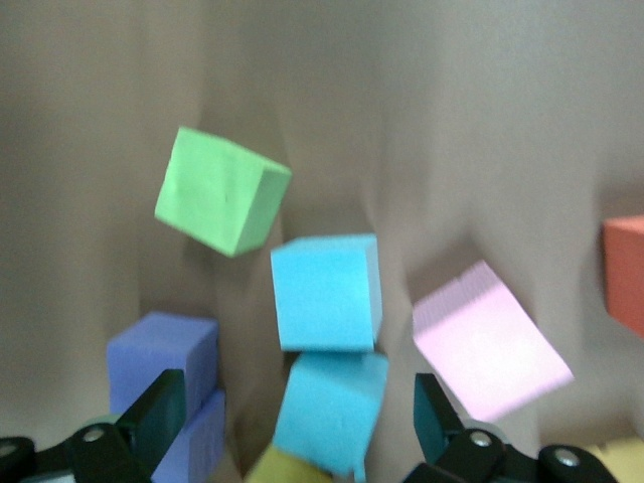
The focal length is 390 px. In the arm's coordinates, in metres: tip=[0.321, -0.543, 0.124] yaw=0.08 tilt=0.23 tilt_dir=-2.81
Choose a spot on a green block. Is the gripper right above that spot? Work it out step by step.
Green block: pixel (222, 190)
Where the gripper would land: (335, 330)
Error right in the picture ~ -0.069 m
Error up in the picture ~ 0.086 m
Picture right, in the arm's axes = (cos(yaw), sin(yaw)) = (cos(0.08), sin(0.08)) = (0.997, 0.080)
Picture up, in the arm's axes = (-sin(yaw), cos(yaw)) = (-0.080, 0.997)
Move = error right * picture right + error up * picture up = -0.069 * (0.997, 0.080) + 0.086 * (-0.080, 0.997) = (-0.076, 0.080) m
Target = tip + move = (0.321, -0.543) + (-0.076, 0.080) = (0.245, -0.463) m
Distance to move = sqrt((-0.076)**2 + 0.080**2) = 0.110 m
Lined up (within 0.02 m)? 0.110 >= 0.02, so no
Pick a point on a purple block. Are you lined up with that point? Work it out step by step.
Purple block: pixel (164, 341)
Where the gripper would land: (335, 330)
Error right in the picture ~ -0.126 m
Error up in the picture ~ -0.020 m
Picture right, in the arm's axes = (cos(yaw), sin(yaw)) = (cos(0.08), sin(0.08)) = (0.997, 0.080)
Picture up, in the arm's axes = (-sin(yaw), cos(yaw)) = (-0.080, 0.997)
Move = error right * picture right + error up * picture up = -0.126 * (0.997, 0.080) + (-0.020) * (-0.080, 0.997) = (-0.124, -0.030) m
Target = tip + move = (0.321, -0.543) + (-0.124, -0.030) = (0.197, -0.573) m
Distance to move = sqrt((-0.124)**2 + (-0.030)**2) = 0.128 m
Lined up (within 0.02 m)? 0.128 >= 0.02, so no
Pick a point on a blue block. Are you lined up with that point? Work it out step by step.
Blue block: pixel (334, 394)
Where the gripper would land: (335, 330)
Error right in the picture ~ 0.000 m
Error up in the picture ~ -0.040 m
Picture right, in the arm's axes = (cos(yaw), sin(yaw)) = (cos(0.08), sin(0.08)) = (0.997, 0.080)
Picture up, in the arm's axes = (-sin(yaw), cos(yaw)) = (-0.080, 0.997)
Move = error right * picture right + error up * picture up = 0.000 * (0.997, 0.080) + (-0.040) * (-0.080, 0.997) = (0.003, -0.040) m
Target = tip + move = (0.321, -0.543) + (0.003, -0.040) = (0.324, -0.583) m
Distance to move = sqrt(0.003**2 + (-0.040)**2) = 0.040 m
Lined up (within 0.02 m)? 0.040 >= 0.02, so no
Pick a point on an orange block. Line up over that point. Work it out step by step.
Orange block: pixel (622, 231)
Where the gripper would land: (335, 330)
Error right in the picture ~ 0.163 m
Error up in the picture ~ 0.059 m
Picture right, in the arm's axes = (cos(yaw), sin(yaw)) = (cos(0.08), sin(0.08)) = (0.997, 0.080)
Picture up, in the arm's axes = (-sin(yaw), cos(yaw)) = (-0.080, 0.997)
Move = error right * picture right + error up * picture up = 0.163 * (0.997, 0.080) + 0.059 * (-0.080, 0.997) = (0.158, 0.072) m
Target = tip + move = (0.321, -0.543) + (0.158, 0.072) = (0.479, -0.471) m
Distance to move = sqrt(0.158**2 + 0.072**2) = 0.174 m
Lined up already (within 0.02 m)? 0.174 >= 0.02, so no
